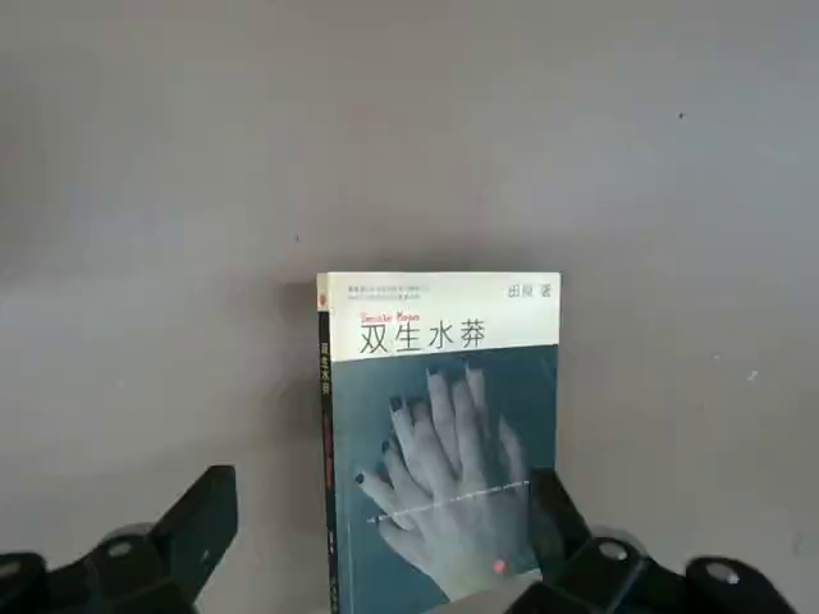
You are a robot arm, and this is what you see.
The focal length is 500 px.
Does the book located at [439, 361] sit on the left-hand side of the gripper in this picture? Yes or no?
no
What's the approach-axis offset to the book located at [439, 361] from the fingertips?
154 mm
